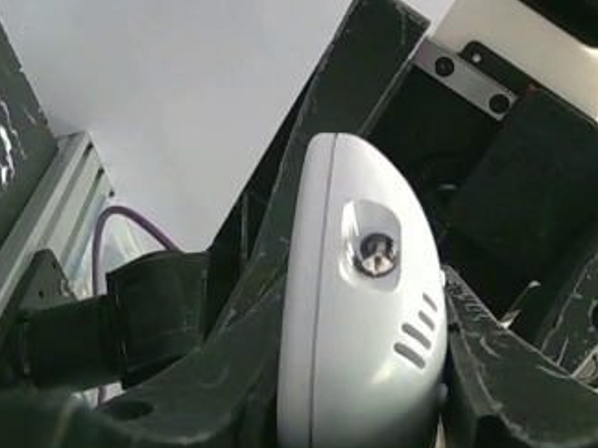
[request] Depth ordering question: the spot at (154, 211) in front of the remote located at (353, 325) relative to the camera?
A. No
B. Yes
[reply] A
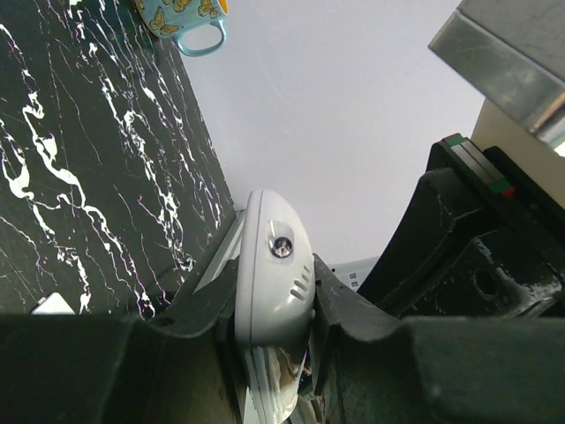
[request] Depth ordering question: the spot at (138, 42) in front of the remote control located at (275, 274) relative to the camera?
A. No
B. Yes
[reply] A
